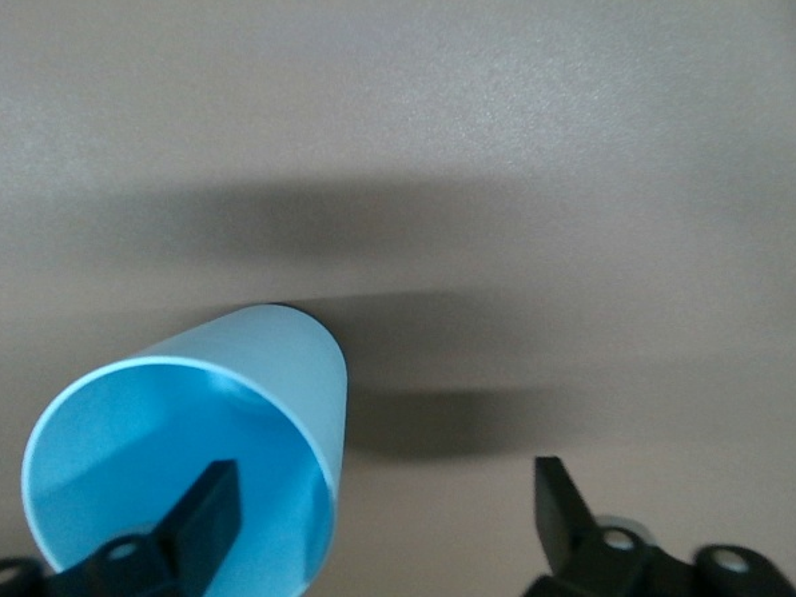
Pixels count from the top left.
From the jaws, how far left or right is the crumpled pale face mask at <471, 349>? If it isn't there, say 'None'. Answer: None
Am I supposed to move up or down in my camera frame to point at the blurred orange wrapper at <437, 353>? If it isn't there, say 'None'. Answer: None
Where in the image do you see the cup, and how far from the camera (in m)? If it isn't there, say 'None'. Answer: <253, 378>, 0.129m
